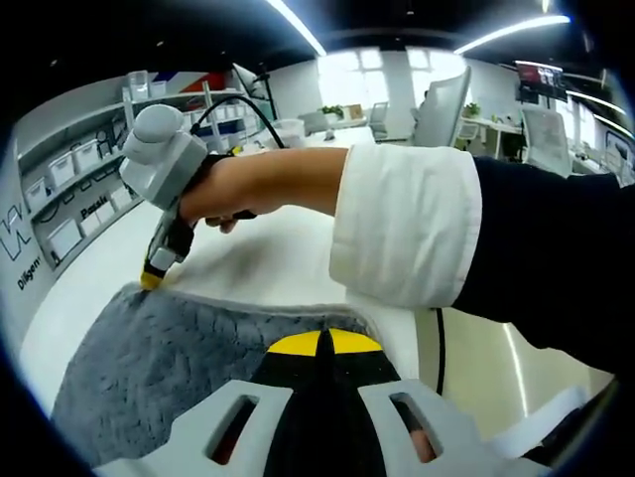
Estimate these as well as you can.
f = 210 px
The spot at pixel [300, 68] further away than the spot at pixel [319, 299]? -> Yes.
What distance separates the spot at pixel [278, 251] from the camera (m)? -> Relative to the camera, the spot at pixel [278, 251] sits at a depth of 0.216 m.
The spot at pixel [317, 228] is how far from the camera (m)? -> The spot at pixel [317, 228] sits 0.241 m from the camera.
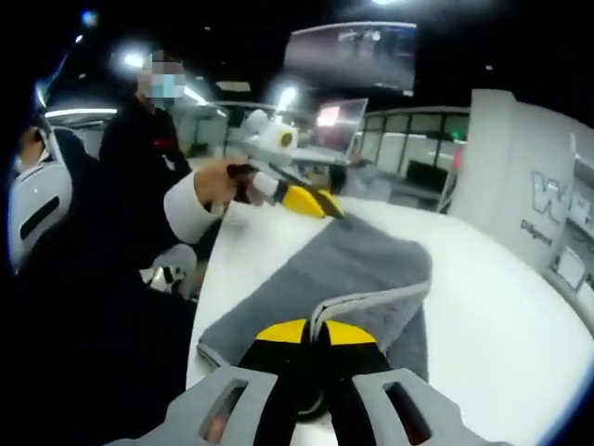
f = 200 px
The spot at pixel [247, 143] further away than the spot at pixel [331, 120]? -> No.
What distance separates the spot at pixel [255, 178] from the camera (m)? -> Relative to the camera, the spot at pixel [255, 178] sits at a depth of 0.244 m.
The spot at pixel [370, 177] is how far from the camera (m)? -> The spot at pixel [370, 177] sits 2.221 m from the camera.
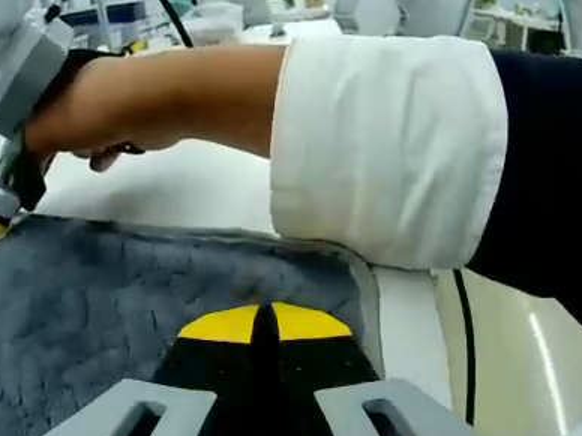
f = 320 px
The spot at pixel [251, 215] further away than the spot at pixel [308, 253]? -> Yes.
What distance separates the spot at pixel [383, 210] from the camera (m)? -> Relative to the camera, the spot at pixel [383, 210] sits at a depth of 0.127 m.
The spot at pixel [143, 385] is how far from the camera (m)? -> The spot at pixel [143, 385] sits 0.066 m from the camera.
